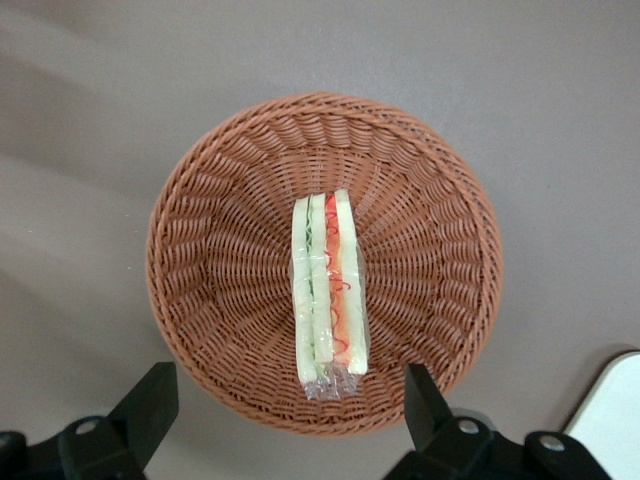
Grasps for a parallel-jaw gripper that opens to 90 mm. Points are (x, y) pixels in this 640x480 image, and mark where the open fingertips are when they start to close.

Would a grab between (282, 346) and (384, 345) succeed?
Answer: Yes

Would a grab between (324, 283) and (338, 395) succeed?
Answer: No

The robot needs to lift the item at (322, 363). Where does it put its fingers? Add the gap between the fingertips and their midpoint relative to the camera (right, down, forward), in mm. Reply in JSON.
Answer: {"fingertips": [[270, 298], [389, 294]], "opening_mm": 86, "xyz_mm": [5, 37, 280]}

